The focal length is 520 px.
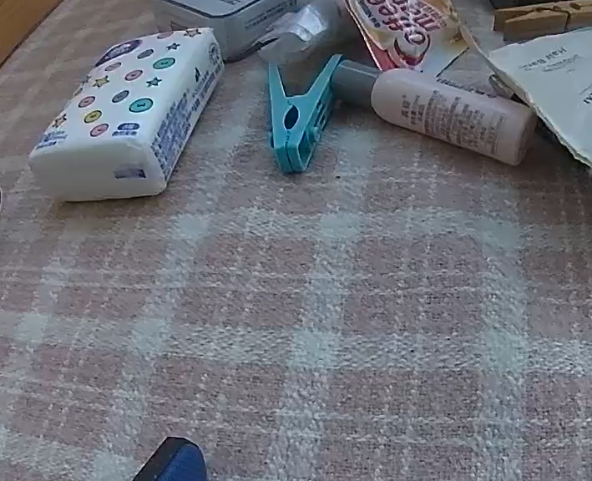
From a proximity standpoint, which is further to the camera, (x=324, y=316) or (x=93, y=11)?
(x=93, y=11)

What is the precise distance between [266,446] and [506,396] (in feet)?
0.194

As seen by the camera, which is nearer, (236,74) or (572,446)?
(572,446)

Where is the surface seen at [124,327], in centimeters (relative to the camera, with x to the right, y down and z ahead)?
(-5.2, 2.4, 14.5)

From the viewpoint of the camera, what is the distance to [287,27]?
182 millimetres

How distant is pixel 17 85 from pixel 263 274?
22.9cm

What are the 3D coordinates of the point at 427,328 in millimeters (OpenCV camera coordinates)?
(33, 22, 126)

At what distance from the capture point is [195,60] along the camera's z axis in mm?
187

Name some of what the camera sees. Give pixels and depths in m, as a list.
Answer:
- tissue pack (128, 114): 0.163 m
- teal clothes peg (299, 114): 0.170 m
- pink bottle (445, 112): 0.154 m
- pink plaid cloth (395, 311): 0.131 m

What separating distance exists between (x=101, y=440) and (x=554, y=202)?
0.491 ft

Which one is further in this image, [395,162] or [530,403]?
[395,162]

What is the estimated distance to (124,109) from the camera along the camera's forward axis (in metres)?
0.165

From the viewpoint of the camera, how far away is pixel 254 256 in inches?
5.96

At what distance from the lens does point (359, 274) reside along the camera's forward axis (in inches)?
5.55

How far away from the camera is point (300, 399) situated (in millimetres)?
122

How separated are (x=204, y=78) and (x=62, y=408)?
0.130 meters

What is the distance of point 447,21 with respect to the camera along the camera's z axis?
0.639 feet

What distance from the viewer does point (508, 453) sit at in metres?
0.102
